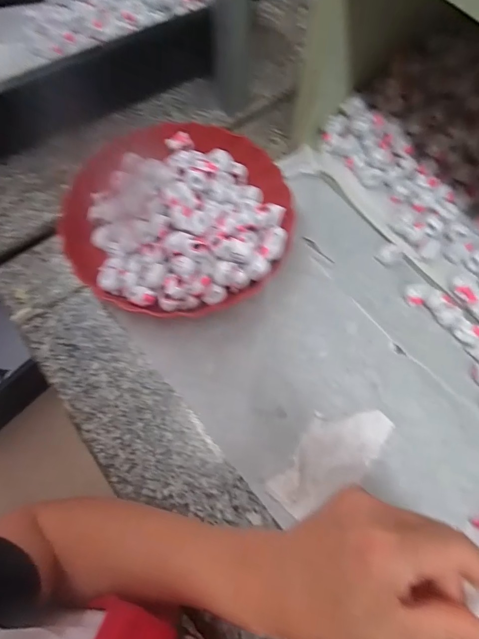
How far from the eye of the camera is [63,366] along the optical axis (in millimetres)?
398

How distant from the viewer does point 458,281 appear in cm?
40.2

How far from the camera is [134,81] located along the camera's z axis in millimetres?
495

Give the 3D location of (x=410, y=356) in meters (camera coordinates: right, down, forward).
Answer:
(0.182, 0.039, 0.401)

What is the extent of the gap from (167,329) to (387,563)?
0.950 feet

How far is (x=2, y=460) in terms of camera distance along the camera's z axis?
1155 mm

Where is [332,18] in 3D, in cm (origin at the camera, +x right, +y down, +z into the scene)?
(8.8, -28.5, 35.5)

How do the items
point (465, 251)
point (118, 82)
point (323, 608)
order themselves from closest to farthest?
point (323, 608), point (465, 251), point (118, 82)

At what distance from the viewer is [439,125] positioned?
0.429 m

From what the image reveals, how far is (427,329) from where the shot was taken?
417 millimetres

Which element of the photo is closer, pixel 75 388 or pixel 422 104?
pixel 75 388

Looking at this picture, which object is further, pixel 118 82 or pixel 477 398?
pixel 118 82

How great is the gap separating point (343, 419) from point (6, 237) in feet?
1.418

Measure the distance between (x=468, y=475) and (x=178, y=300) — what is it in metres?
0.331

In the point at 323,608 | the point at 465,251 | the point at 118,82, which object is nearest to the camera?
the point at 323,608

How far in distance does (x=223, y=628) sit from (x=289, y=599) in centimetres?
18.3

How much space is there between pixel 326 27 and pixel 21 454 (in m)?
1.310

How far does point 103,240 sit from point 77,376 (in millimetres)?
152

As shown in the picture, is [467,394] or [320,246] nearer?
[467,394]

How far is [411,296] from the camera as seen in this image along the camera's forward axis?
1.361ft

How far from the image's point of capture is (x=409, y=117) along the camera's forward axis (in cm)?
43.1

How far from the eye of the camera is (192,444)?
14.54 inches

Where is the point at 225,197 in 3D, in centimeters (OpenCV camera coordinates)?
(-1.5, -13.5, 41.6)
